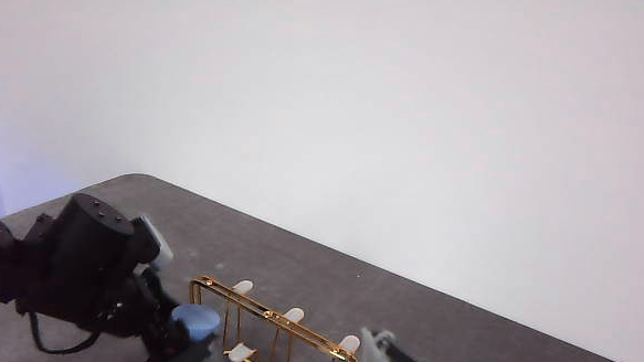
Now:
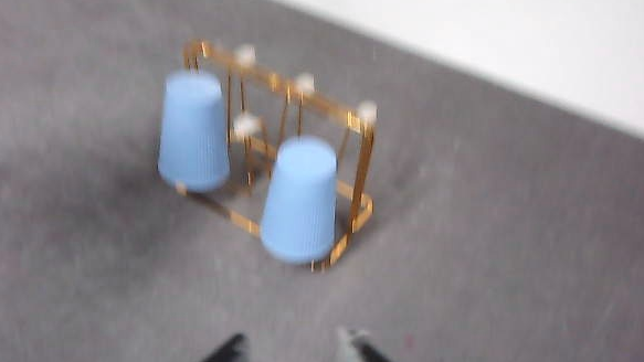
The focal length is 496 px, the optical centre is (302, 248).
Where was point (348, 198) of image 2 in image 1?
out of view
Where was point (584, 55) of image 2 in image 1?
[544, 287]
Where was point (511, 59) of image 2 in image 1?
[480, 286]
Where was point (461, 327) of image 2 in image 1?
out of view
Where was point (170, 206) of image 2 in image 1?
out of view
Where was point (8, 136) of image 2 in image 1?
[12, 352]
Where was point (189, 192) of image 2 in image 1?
out of view
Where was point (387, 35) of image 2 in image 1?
[368, 262]
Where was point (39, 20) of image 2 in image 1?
hidden
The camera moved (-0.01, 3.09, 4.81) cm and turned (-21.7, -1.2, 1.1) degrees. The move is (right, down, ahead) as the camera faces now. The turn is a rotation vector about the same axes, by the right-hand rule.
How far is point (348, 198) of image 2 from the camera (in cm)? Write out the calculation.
Match in image 1: out of view, so can't triangulate
Depth by eye ≈ 63.1 cm
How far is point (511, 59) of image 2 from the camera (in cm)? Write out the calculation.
Match in image 1: (480, 286)
Lens distortion: small
Corrected for the turn = (480, 286) rotated by (21.7, 1.2, -1.1) degrees = (499, 89)
Parallax in y = 89 - 59 = 30 px
Pixels from centre = 89 - 248 = -159 px
Depth = (focal length · move down - pixels from centre · move ahead) / parallax = (496 · 3.09 - (-159) · 4.81) / 30 = (1532.64 - (-764.79)) / 30 = 2297.43 / 30 = 76.6 cm
